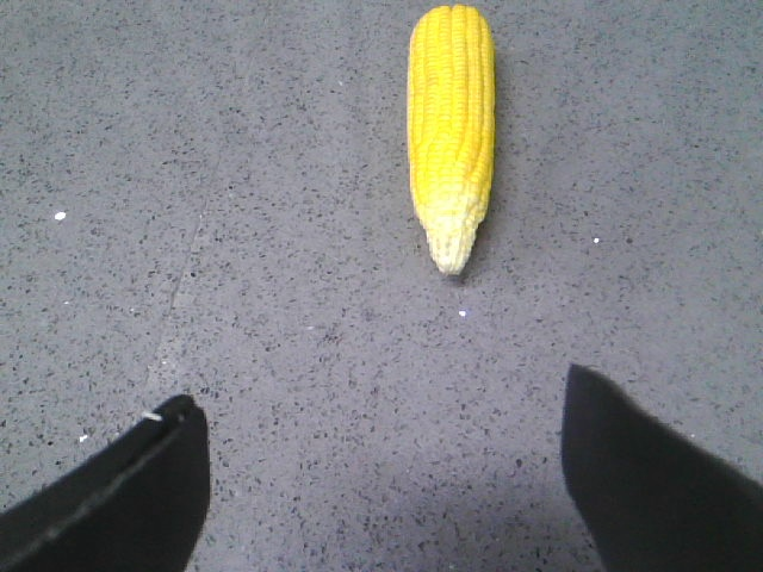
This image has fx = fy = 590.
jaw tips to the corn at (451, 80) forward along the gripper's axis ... 241 mm
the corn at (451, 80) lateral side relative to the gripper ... right
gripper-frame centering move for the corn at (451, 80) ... right by 35 mm and up by 56 mm
